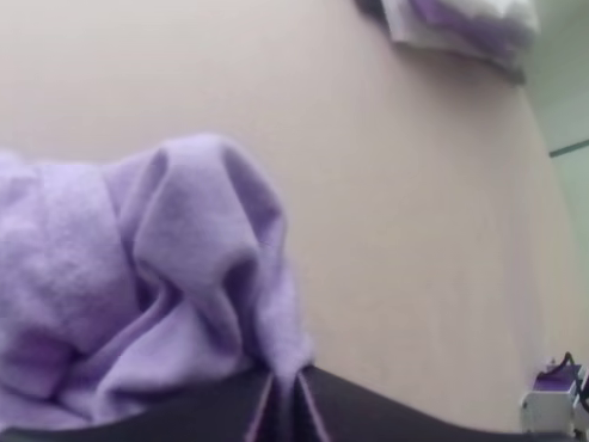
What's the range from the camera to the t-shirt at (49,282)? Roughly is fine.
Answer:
roughly 0.10 m
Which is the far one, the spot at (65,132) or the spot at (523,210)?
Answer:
the spot at (523,210)
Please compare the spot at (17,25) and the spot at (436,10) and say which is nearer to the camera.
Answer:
the spot at (17,25)
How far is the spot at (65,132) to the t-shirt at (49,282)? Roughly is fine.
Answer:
roughly 0.14 m
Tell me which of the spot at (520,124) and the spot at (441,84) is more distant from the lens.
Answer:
the spot at (520,124)
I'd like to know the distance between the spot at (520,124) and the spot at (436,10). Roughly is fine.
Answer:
roughly 0.27 m
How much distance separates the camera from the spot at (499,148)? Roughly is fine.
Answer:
roughly 0.47 m
